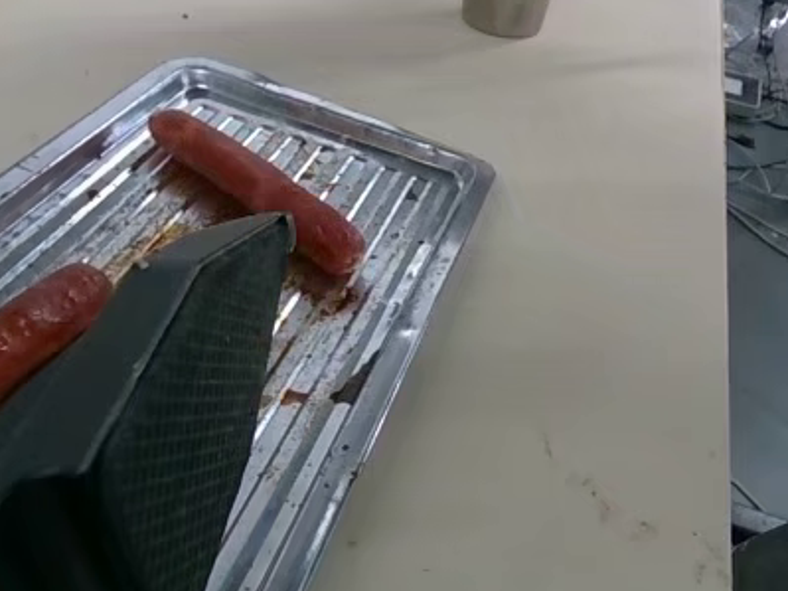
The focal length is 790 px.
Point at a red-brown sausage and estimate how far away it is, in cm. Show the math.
Pixel: (210, 153)
Endpoints: (244, 205), (273, 165)
Apparent size = √((273 − 244)² + (205 − 165)²) = 49 px
Physical size ≈ 1.7 cm
Depth = focal length × physical size / apparent size = 790 × 1.7 / 49 = 27.4 cm
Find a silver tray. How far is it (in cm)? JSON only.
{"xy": [95, 198], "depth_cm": 25.0}
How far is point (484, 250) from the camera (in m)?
0.266
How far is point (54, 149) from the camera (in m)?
0.263
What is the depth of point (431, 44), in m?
0.407
